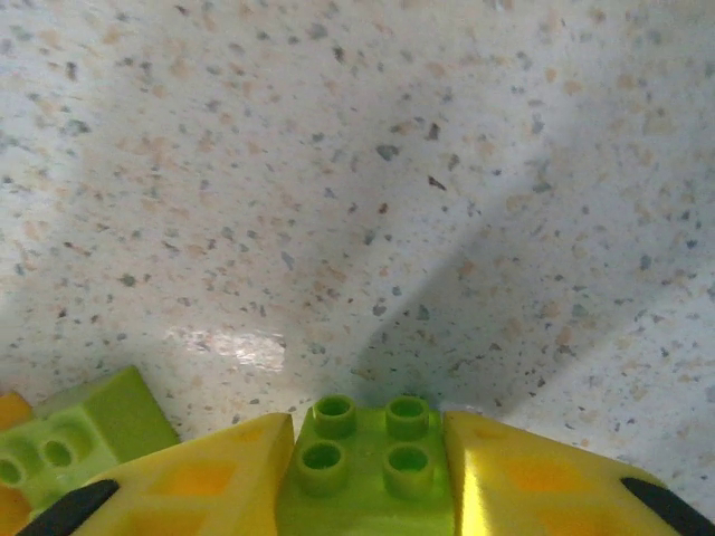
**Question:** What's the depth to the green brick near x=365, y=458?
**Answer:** Estimated at 8.7 centimetres.

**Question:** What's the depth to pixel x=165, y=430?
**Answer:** Estimated at 11.7 centimetres.

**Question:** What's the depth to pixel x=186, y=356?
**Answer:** Estimated at 11.2 centimetres.

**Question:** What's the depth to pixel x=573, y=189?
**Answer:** Estimated at 8.6 centimetres.

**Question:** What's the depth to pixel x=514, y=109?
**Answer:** Estimated at 8.4 centimetres.

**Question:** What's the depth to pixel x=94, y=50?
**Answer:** Estimated at 9.3 centimetres.

